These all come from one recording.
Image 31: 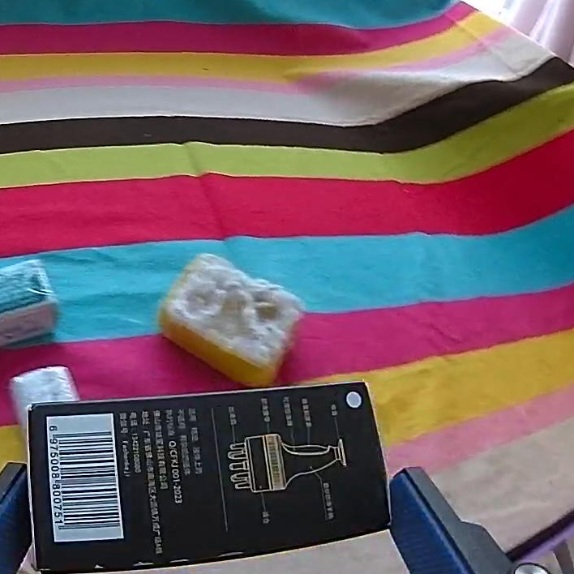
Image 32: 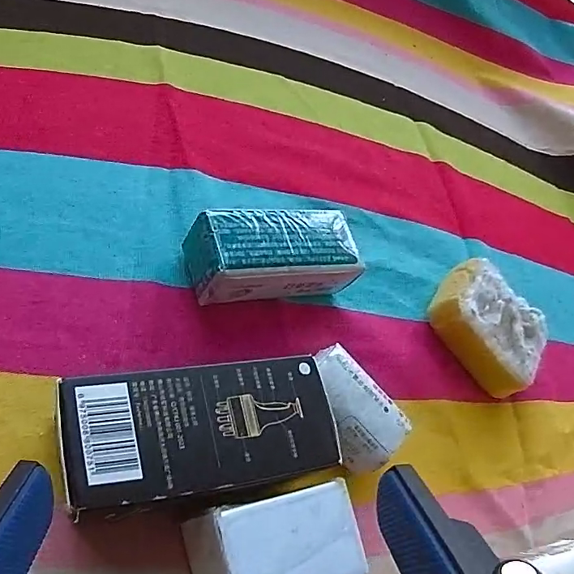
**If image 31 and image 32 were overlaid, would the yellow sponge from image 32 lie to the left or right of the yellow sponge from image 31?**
right

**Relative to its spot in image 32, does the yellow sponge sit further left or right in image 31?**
left

